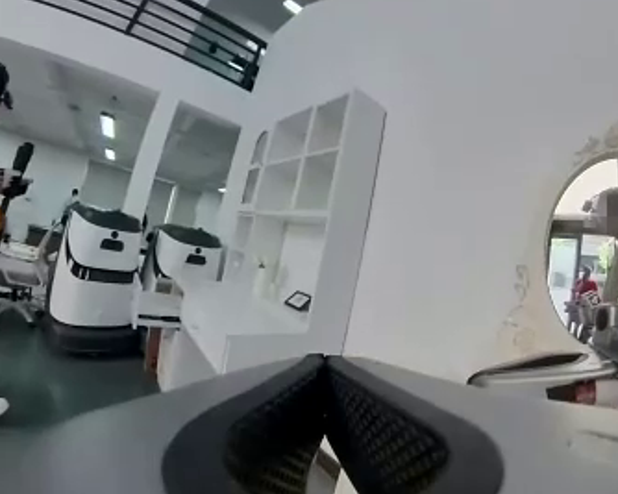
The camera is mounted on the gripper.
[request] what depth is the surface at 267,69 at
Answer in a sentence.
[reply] From the viewpoint of this photo, the surface at 267,69 is 9.0 feet away.
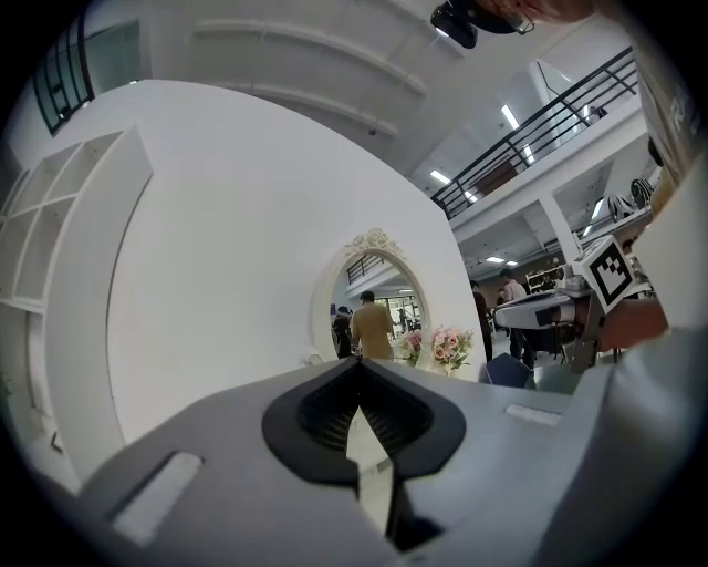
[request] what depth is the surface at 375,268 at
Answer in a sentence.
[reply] From the viewpoint of this photo, the surface at 375,268 is 2.3 feet away.
